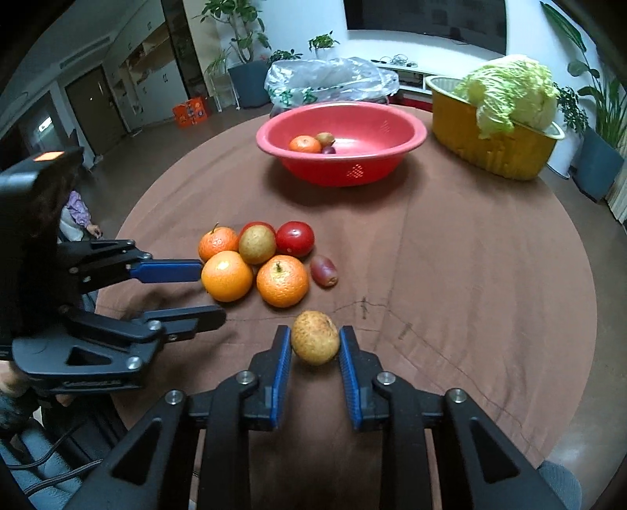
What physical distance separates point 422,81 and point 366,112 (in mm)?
1917

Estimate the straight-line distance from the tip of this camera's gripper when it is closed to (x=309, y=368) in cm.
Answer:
2.9

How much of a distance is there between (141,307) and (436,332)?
10.08 inches

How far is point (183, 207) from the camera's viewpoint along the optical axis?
274mm

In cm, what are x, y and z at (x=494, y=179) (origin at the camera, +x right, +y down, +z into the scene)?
(24.8, -12.9, 24.4)

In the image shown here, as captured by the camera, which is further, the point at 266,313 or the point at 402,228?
the point at 402,228

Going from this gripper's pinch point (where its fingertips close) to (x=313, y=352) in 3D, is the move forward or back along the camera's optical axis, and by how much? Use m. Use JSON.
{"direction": "back", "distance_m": 0.020}

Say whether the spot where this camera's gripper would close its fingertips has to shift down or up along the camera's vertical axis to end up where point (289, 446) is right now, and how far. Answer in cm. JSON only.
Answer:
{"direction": "down", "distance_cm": 6.7}

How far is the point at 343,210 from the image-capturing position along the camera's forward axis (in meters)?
0.23

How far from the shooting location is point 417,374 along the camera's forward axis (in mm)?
133

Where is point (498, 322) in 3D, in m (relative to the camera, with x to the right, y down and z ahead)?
(0.140, 0.037, 0.141)

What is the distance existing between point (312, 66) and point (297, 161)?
363mm

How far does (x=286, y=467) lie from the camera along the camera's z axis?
10.8 cm

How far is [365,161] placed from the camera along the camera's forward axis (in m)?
0.19

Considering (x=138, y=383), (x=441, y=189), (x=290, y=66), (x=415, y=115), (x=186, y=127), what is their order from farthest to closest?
(x=186, y=127) > (x=415, y=115) > (x=290, y=66) > (x=441, y=189) > (x=138, y=383)

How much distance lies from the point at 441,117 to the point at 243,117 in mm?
2315

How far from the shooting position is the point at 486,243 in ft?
0.61

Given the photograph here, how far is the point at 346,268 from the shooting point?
18.1cm

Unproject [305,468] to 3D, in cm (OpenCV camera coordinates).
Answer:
(-0.6, 11.4, 10.7)

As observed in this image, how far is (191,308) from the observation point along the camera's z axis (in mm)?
131

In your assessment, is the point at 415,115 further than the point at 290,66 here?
Yes

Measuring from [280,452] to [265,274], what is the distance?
0.386ft

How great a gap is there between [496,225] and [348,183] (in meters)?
0.17

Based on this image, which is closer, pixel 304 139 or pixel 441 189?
pixel 441 189

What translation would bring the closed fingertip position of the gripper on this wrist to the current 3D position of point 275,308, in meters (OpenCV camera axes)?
(-0.030, -0.010, 0.045)

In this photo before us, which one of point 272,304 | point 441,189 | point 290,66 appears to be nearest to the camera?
point 272,304

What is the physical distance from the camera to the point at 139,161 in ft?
6.36
